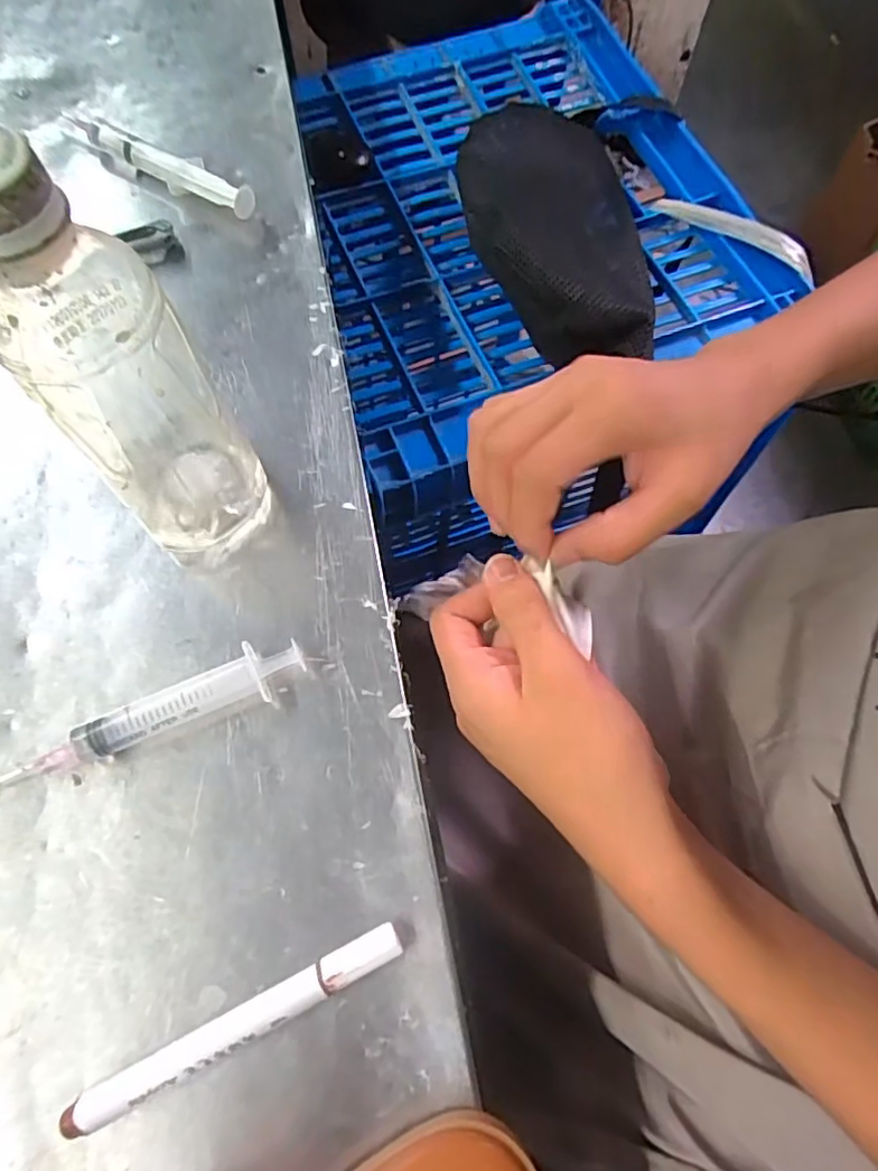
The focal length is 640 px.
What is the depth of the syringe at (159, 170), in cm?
39.6
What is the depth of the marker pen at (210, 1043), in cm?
23.4
